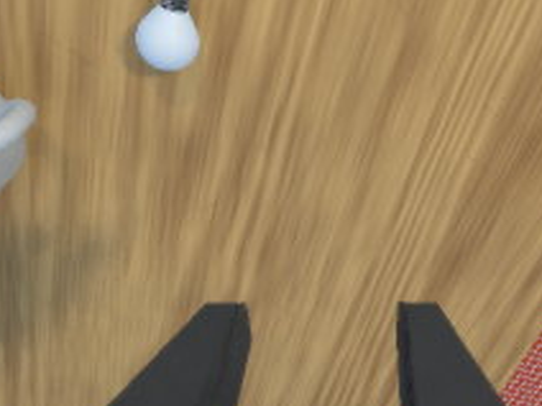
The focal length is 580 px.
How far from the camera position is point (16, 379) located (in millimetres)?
458

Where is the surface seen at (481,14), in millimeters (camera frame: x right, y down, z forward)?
(98, -88, 253)

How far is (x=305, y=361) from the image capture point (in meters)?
0.41

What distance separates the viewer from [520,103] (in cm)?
27.5

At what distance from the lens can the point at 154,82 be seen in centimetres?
30.1

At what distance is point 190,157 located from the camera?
32.4cm

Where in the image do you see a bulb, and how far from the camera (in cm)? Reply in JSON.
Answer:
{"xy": [170, 29], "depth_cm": 25.9}

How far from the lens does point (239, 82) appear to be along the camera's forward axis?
0.964ft

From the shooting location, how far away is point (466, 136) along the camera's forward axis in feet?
0.95

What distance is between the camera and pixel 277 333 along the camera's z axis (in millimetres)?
397
